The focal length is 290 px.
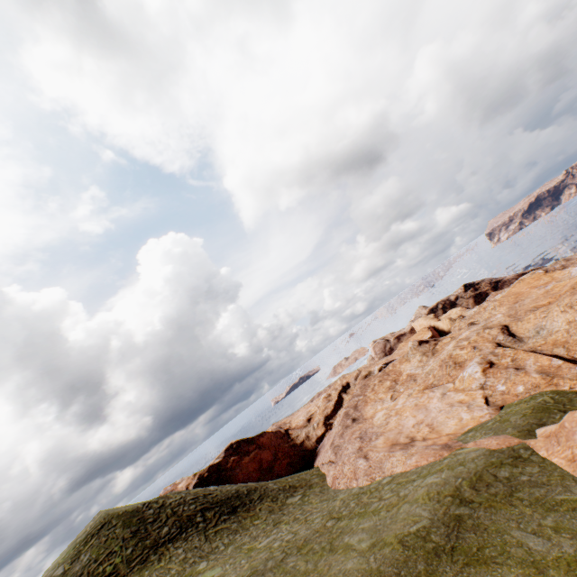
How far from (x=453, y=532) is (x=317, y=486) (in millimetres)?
19359

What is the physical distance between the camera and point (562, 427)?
44.1 ft

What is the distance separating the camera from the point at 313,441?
49781 mm

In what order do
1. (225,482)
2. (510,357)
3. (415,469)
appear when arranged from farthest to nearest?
(225,482), (510,357), (415,469)

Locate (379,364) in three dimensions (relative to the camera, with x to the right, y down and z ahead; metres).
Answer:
(17.87, 15.03, 56.91)

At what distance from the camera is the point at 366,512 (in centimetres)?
1627

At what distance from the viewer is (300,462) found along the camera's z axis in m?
44.8

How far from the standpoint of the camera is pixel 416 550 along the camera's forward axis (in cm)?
1055

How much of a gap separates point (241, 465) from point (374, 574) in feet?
115

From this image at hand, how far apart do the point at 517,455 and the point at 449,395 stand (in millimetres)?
13494

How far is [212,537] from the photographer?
22250 mm

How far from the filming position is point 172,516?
1003 inches

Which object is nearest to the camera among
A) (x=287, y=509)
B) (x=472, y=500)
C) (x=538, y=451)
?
(x=472, y=500)

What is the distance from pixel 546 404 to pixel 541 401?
28.4 inches

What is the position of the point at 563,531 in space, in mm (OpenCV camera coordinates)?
(8668, 7672, 9109)

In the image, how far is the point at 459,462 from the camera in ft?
52.1

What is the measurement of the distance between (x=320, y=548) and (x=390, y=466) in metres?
8.92

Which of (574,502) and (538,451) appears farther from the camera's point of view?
(538,451)

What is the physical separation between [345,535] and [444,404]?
16076mm

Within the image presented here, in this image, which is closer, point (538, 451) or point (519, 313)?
point (538, 451)

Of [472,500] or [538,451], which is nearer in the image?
[472,500]

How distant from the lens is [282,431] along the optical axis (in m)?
55.9

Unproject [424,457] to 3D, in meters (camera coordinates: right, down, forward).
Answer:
(9.07, 11.30, 19.28)
